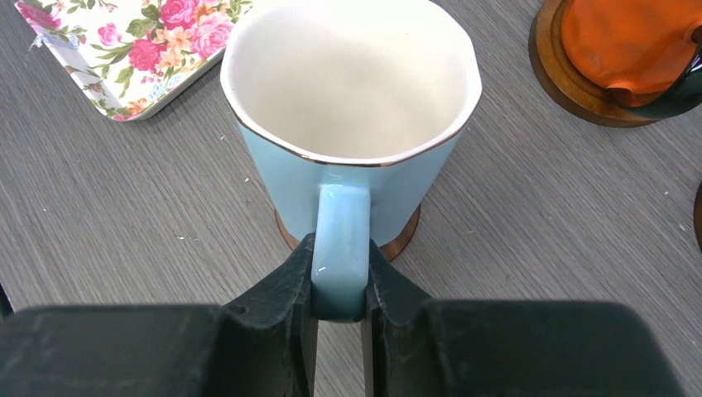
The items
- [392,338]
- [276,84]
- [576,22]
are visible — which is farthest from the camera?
[576,22]

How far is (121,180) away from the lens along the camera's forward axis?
0.242 m

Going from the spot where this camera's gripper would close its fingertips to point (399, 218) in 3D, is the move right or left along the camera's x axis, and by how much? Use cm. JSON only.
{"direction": "right", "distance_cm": 2.3}

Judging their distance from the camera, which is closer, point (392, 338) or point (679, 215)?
point (392, 338)

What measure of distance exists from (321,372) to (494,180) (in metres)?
0.158

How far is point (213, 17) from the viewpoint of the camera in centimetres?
25.7

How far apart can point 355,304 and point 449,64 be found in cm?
8.2

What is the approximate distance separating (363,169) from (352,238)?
0.020m

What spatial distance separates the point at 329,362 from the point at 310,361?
108mm

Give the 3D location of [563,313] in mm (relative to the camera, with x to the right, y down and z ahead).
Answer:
(21, 11, 34)

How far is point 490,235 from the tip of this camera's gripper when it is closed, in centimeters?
11.4

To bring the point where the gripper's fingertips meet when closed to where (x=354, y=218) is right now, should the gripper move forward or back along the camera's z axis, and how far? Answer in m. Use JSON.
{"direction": "back", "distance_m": 0.043}

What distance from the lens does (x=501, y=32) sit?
24.1 cm

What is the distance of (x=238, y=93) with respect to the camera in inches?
4.37

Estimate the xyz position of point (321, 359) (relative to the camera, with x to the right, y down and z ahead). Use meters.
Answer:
(-0.015, 0.093, 0.213)

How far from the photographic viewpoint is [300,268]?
10.6 centimetres

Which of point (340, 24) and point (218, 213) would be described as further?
point (218, 213)

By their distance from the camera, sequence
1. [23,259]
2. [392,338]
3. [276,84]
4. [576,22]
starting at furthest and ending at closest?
[23,259]
[576,22]
[276,84]
[392,338]

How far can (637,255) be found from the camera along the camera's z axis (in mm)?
210

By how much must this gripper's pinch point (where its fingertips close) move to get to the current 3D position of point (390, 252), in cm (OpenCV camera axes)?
(2.9, 1.2, 6.5)

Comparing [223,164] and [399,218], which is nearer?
[399,218]

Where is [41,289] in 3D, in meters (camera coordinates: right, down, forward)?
(-0.201, 0.057, 0.233)

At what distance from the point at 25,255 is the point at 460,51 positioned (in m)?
0.294

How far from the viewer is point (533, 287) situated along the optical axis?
0.211 m

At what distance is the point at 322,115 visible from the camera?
0.133 m

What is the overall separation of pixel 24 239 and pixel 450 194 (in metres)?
0.286

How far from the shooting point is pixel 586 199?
0.217m
